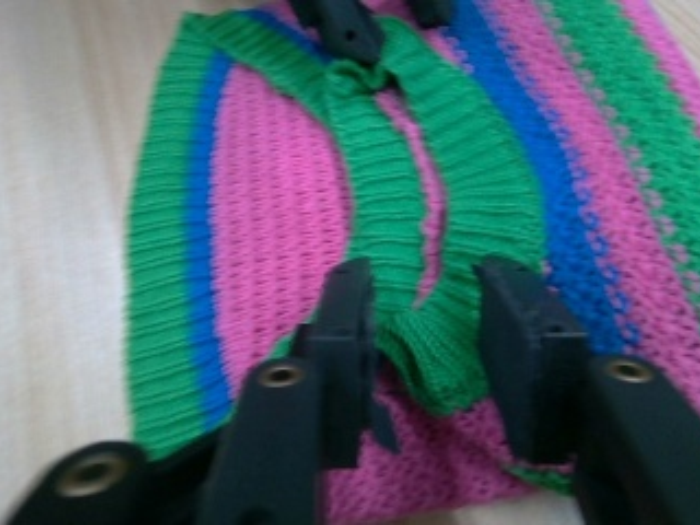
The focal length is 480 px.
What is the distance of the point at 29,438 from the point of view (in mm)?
119

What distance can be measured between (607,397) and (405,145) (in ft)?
0.28

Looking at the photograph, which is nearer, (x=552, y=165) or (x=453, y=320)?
(x=453, y=320)

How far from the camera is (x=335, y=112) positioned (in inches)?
5.22

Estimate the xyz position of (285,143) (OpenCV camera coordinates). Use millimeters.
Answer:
(-18, -33, 134)

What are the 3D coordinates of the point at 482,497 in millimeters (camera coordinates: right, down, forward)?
(25, 45, 89)

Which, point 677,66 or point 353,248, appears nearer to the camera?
point 353,248

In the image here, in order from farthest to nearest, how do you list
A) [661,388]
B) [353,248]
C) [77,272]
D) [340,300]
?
[77,272], [353,248], [340,300], [661,388]

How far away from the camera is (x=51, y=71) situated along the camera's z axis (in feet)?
0.56

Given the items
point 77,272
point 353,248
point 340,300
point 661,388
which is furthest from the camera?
point 77,272

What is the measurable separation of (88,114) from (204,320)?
9.7 centimetres

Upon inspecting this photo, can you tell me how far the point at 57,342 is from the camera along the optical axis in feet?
0.42

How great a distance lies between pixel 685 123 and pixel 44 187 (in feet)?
0.62

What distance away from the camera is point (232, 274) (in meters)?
0.11

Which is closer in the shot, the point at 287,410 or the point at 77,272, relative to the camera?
the point at 287,410

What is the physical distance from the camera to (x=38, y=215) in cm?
14.5

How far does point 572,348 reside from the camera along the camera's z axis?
67 mm

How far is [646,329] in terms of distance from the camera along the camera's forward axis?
0.10 meters

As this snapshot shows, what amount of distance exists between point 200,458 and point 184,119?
0.345 feet

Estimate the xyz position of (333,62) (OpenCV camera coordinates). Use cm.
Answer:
(-0.5, -6.0, 14.2)

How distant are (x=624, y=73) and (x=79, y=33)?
18.6 cm

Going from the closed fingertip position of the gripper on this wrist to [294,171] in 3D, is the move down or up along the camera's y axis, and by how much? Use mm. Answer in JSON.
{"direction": "up", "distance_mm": 33}

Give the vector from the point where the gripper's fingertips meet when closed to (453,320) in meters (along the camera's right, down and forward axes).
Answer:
(0.004, 0.004, -0.013)

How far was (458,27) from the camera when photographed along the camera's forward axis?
157 mm

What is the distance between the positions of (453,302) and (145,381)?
0.07 meters

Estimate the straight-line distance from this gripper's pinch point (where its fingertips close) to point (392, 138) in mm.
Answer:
45

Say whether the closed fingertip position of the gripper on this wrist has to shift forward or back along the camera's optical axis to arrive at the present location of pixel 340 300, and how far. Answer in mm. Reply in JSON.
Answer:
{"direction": "back", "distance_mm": 28}
